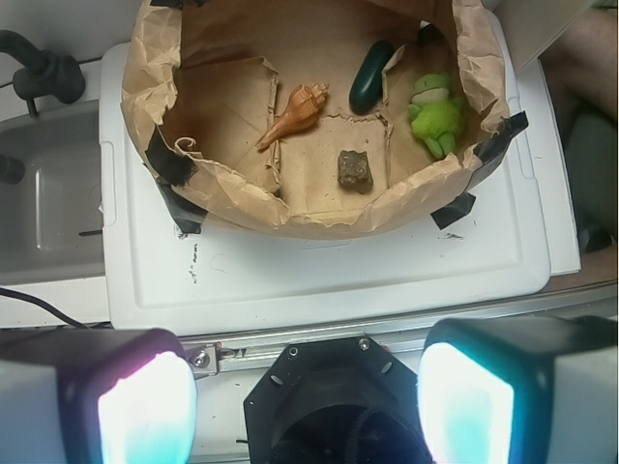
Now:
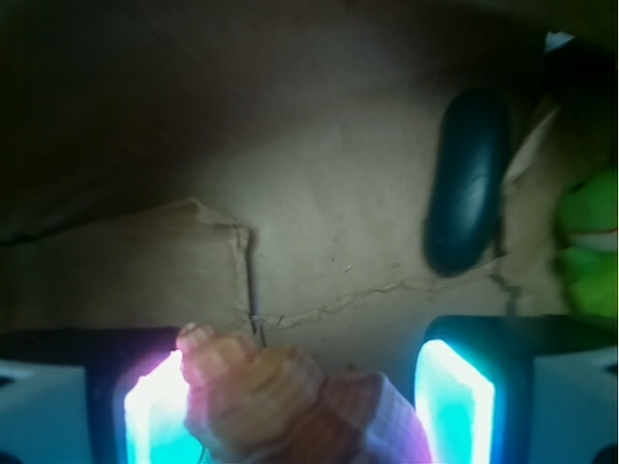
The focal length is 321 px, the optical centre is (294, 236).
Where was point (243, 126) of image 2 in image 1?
[285, 39]
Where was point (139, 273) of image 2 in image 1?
[230, 89]
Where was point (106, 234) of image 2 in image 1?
[219, 71]
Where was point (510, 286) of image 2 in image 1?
[384, 120]
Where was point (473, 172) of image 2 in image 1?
[372, 70]
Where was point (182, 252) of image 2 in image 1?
[250, 84]
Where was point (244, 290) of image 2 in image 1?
[272, 103]
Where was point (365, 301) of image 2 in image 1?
[322, 117]
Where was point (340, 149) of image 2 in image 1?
[324, 56]
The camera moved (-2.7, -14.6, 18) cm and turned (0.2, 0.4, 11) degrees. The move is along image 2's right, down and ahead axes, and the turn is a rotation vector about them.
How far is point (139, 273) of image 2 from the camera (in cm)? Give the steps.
Match in image 1: (230, 89)
Lens distortion: small
Corrected for the turn = (230, 89) rotated by (-0.2, -0.4, -11) degrees = (201, 105)
Parallax in y = 105 - 273 = -168 px
Pixels from centre = 105 - 236 = -131 px
Depth = (focal length * move down - pixels from centre * move ahead) / parallax = (321 * (-14.6) - (-131) * 18) / (-168) = (-4686.6 - (-2358)) / (-168) = -2328.6 / (-168) = 13.9 cm
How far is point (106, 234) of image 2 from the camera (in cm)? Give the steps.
Match in image 1: (219, 71)
Lens distortion: small
Corrected for the turn = (219, 71) rotated by (-0.2, -0.4, -11) degrees = (187, 90)
Parallax in y = 90 - 234 = -144 px
Pixels from centre = 90 - 236 = -146 px
Depth = (focal length * move down - pixels from centre * move ahead) / parallax = (321 * (-14.6) - (-146) * 18) / (-144) = (-4686.6 - (-2628)) / (-144) = -2058.6 / (-144) = 14.3 cm
